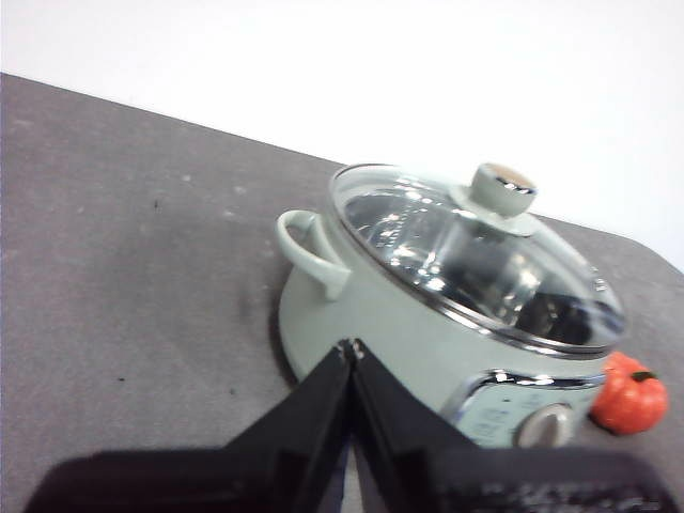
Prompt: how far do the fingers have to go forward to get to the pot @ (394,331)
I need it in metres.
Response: That'd be 0.139 m.

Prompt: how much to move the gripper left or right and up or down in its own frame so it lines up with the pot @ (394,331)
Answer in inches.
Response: It's 1.1 in to the right and 2.8 in down.

